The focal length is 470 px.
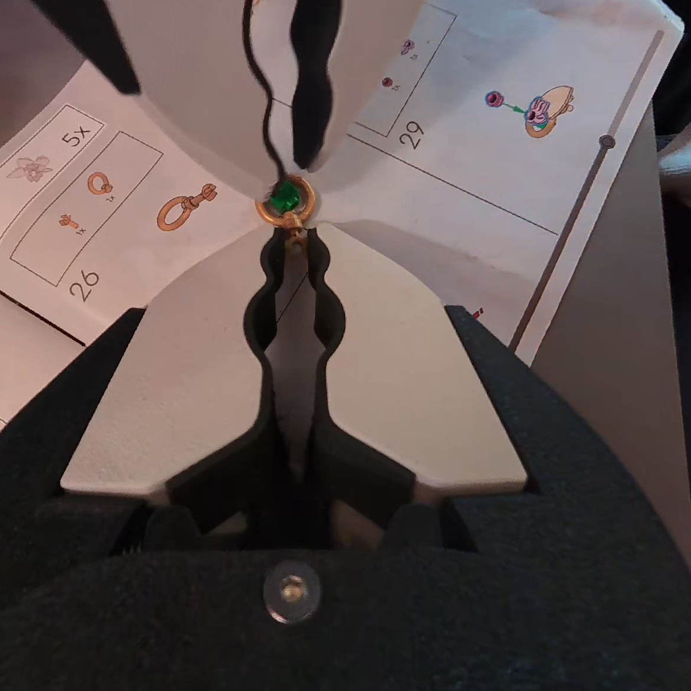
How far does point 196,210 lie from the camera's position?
14.1cm

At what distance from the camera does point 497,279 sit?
0.481 feet

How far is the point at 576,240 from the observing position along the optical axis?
14.9 centimetres

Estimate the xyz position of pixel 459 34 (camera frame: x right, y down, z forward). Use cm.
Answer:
(3.9, -10.9, 15.3)

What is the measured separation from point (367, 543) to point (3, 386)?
0.368ft

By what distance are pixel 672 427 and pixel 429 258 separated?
79 mm

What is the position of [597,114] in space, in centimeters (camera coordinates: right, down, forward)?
(8.1, -7.7, 15.4)

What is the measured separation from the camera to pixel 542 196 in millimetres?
150

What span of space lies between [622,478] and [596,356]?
8.3 centimetres

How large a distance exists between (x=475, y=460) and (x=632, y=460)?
9.4 centimetres

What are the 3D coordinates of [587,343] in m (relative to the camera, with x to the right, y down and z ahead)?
(0.068, -0.003, 0.147)

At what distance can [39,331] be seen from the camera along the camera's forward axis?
0.442ft

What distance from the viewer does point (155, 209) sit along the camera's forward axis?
0.140 meters

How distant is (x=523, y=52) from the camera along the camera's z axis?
15.4cm

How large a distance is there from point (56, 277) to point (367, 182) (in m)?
0.102

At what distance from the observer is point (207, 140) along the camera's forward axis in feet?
0.305

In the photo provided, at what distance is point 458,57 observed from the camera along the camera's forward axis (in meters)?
0.152
